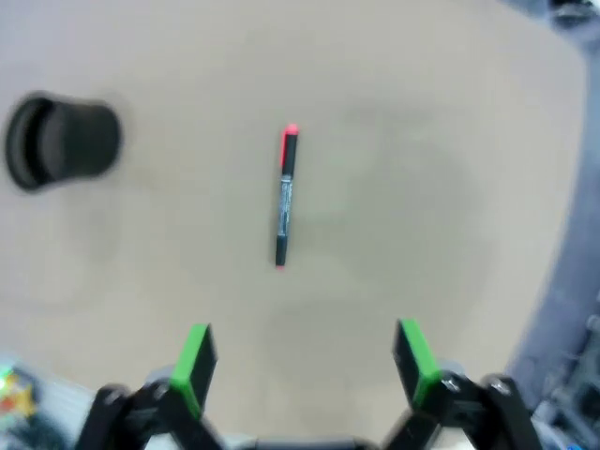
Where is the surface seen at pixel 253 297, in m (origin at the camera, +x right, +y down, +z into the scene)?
(-0.048, 0.065, 0.346)

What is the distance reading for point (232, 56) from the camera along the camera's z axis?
0.290m

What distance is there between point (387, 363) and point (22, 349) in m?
0.521

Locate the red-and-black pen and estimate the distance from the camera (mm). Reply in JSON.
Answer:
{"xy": [284, 197], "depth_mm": 314}

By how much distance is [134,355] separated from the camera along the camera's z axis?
1.201 feet

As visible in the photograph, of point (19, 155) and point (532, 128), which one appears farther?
point (532, 128)

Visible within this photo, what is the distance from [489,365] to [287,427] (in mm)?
275

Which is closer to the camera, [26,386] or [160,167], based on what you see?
[160,167]

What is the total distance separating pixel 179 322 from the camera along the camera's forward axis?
354mm

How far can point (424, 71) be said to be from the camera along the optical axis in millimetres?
293

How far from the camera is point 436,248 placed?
33.5 cm

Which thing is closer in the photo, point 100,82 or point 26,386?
point 100,82

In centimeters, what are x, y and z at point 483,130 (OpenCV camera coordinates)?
(18.9, -10.7, 30.6)

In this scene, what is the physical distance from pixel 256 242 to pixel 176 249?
0.084m

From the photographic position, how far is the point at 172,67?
29.1cm

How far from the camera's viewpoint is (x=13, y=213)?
322 millimetres

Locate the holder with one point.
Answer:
[62,140]

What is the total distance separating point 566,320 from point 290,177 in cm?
181.6

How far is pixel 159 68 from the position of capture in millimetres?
291
